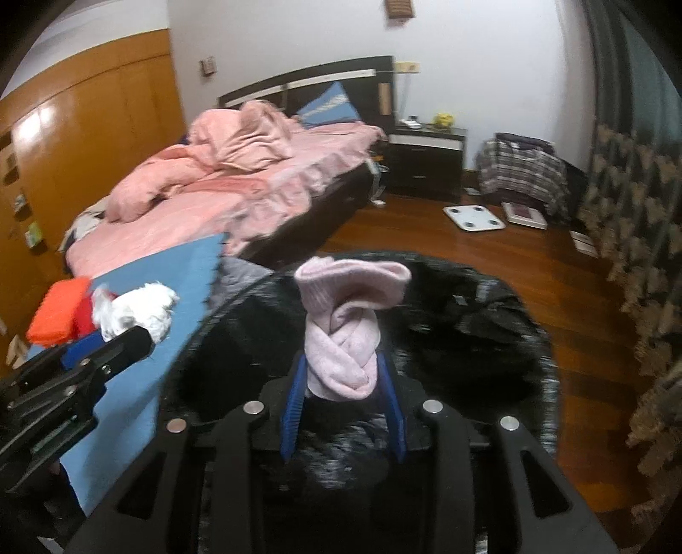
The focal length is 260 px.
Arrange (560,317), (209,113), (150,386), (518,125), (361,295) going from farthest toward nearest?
(518,125), (209,113), (560,317), (150,386), (361,295)

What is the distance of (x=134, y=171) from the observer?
0.843 m

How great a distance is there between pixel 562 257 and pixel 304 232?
1364 millimetres

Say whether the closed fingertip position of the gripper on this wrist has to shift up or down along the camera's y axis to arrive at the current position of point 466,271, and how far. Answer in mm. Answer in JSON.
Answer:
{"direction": "up", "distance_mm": 57}

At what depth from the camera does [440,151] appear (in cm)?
133.6

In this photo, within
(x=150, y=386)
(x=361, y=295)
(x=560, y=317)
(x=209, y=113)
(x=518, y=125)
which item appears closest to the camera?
(x=361, y=295)

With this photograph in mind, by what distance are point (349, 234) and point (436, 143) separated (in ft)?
2.604

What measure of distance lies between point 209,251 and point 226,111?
1.168 m

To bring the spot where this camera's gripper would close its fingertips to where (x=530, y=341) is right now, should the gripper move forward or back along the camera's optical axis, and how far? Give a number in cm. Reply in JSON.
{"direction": "forward", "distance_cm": 3.8}

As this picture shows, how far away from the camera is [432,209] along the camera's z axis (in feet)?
4.873

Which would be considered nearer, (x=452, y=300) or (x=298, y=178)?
(x=452, y=300)

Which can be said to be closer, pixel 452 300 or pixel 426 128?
pixel 452 300

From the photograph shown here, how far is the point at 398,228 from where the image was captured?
1362 mm

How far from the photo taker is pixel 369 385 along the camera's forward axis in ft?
0.345

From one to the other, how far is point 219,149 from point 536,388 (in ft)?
4.298

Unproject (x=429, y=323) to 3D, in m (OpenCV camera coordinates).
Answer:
(0.102, 0.037, 0.289)

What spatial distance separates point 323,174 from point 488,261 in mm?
887

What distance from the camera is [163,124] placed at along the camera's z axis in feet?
7.422

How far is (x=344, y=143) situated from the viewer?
129.2 centimetres

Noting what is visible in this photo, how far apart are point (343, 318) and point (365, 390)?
32mm

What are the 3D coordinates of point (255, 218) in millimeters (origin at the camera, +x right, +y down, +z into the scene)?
(-305, -259, 879)

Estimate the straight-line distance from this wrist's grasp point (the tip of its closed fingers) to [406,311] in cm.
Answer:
19.0

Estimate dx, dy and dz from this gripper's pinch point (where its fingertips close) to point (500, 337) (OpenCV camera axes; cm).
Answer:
(13.4, 0.2, 6.1)

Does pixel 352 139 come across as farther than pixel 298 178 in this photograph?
Yes

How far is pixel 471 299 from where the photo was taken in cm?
22.9

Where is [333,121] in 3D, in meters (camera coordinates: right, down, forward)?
(-0.052, -1.174, 1.540)

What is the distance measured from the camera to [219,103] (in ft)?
6.946
